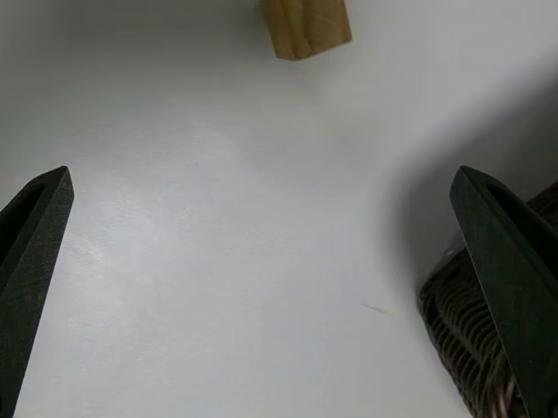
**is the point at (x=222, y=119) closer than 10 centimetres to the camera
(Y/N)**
N

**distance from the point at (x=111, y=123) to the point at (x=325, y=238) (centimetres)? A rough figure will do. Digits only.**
12

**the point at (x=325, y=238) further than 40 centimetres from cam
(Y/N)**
N

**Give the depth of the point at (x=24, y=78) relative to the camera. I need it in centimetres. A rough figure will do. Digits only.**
19

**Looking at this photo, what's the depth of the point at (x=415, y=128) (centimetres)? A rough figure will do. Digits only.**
26

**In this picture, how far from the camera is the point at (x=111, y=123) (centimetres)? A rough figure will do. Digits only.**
21

